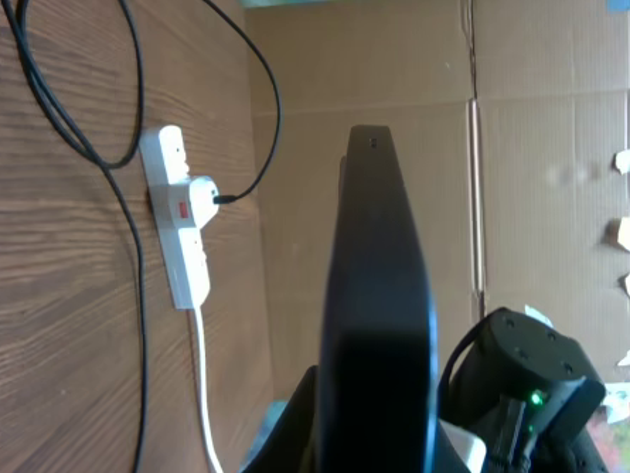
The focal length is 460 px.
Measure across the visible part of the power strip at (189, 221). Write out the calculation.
Real size ~ 20.1 cm
Edge pixels: (169, 126), (205, 297)
Apparent size = sqrt((205 - 169)**2 + (297 - 126)**2) = 175 px
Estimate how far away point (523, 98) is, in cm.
88.4
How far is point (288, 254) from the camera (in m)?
0.944
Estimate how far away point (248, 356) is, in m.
0.795
